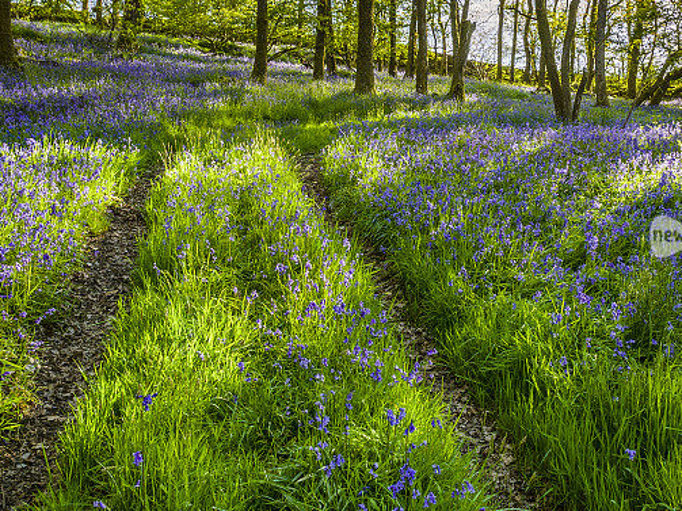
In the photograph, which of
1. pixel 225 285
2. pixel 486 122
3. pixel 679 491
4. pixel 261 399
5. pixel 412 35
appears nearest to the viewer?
pixel 679 491

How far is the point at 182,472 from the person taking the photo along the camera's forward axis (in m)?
2.57

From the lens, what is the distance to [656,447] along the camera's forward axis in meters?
2.62

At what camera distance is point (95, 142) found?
8438 millimetres

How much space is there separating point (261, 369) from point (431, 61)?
5296 cm

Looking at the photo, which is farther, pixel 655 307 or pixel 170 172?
pixel 170 172

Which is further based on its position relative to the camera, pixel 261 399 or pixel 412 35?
pixel 412 35

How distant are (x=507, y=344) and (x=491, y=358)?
0.16 meters

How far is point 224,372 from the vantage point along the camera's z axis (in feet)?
11.1

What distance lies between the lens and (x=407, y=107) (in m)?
13.0

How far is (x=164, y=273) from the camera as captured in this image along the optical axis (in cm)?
452

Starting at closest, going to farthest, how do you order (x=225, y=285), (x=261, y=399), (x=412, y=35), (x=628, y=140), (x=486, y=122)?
(x=261, y=399) → (x=225, y=285) → (x=628, y=140) → (x=486, y=122) → (x=412, y=35)

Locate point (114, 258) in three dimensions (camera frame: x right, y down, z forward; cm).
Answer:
(-233, 1, 560)

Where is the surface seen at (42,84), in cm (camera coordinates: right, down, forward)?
(-657, -386, 1203)

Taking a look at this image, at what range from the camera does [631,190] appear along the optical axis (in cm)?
600

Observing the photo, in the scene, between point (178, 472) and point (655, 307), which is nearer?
point (178, 472)

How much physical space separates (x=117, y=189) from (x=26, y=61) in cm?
1005

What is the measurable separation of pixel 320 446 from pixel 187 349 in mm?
1338

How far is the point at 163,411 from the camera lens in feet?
9.87

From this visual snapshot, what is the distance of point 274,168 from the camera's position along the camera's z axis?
7.50m

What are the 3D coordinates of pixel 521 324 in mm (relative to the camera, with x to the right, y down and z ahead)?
(1436, 545, 3794)

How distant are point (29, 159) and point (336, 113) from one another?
7.95 meters

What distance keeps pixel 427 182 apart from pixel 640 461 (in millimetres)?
4742
